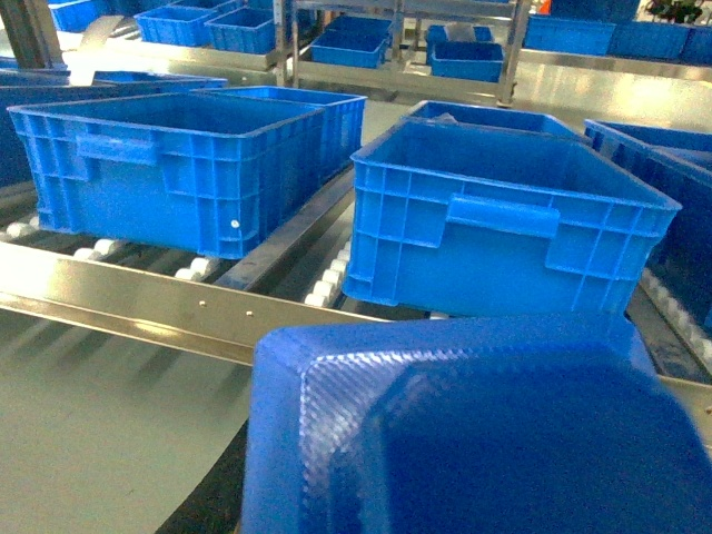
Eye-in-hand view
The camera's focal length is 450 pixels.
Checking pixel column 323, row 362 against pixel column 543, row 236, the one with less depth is pixel column 323, row 362.
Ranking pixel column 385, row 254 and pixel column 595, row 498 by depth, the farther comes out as pixel column 385, row 254.
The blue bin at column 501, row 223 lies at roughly 444 millimetres from the camera.
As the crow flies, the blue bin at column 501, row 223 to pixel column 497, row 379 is 376 millimetres.
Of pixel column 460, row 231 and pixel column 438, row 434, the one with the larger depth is pixel column 460, row 231.
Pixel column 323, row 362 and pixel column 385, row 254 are 400 millimetres apart.
